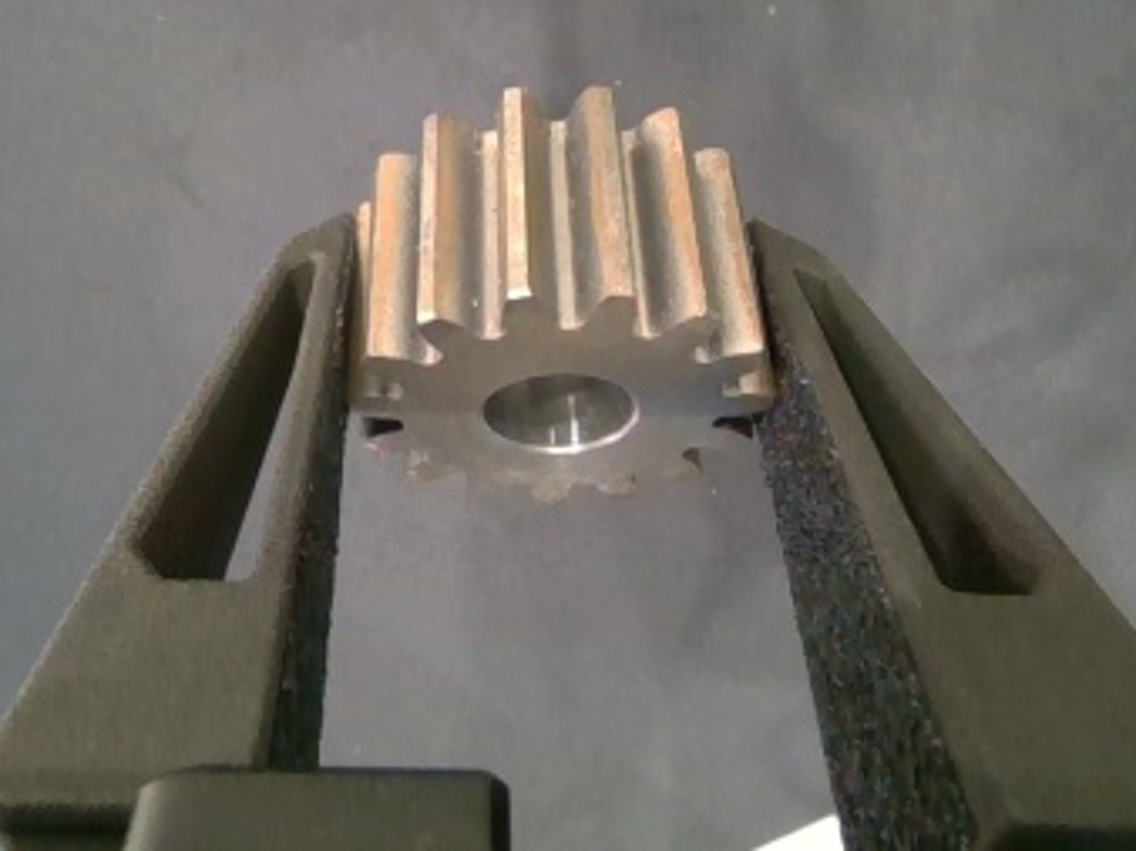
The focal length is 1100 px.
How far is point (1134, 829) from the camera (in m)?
0.06
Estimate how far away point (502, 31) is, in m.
0.28
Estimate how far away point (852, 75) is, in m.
0.27
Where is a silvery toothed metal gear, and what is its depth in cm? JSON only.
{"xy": [562, 341], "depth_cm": 10.4}
